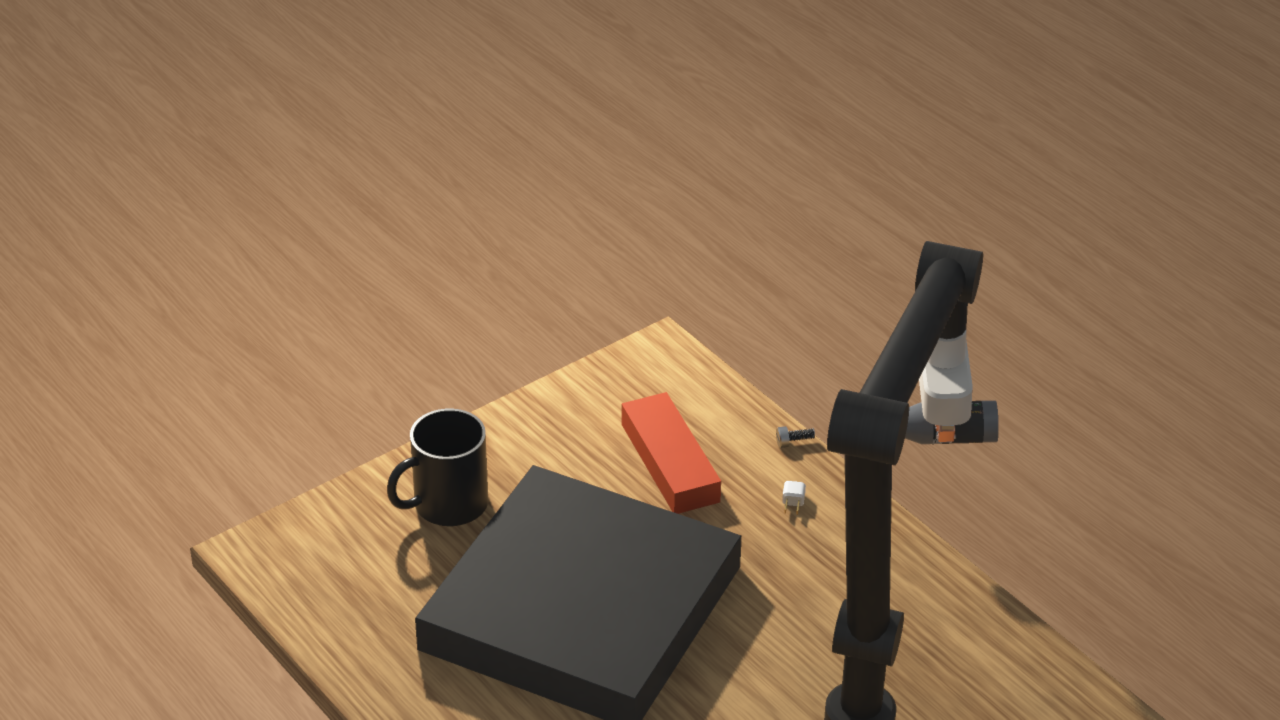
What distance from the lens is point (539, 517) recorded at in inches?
99.97

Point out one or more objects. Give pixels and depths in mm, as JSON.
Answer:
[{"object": "plug", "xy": [793, 494], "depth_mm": 2612}, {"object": "block", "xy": [671, 453], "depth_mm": 2640}]

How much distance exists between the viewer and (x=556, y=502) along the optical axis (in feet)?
8.388

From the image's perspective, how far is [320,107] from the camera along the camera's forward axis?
4.424 meters

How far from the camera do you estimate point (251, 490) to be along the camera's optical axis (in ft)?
11.988

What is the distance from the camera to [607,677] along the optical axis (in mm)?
2370

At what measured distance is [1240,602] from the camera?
349.5 cm

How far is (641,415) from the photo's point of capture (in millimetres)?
2687

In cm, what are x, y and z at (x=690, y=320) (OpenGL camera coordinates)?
(8.1, 6.4, -396.9)

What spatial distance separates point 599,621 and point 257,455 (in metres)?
1.398

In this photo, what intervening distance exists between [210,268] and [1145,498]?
1555 millimetres

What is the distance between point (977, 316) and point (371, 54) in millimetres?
1289

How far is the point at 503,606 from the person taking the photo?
96.11 inches

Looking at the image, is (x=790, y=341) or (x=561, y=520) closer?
(x=561, y=520)

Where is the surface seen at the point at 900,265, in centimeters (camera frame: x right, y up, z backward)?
(43.2, 15.7, -408.4)

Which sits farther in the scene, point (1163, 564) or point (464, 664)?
point (1163, 564)

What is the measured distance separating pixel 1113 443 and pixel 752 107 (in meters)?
1.038

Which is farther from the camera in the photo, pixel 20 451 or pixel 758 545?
pixel 20 451
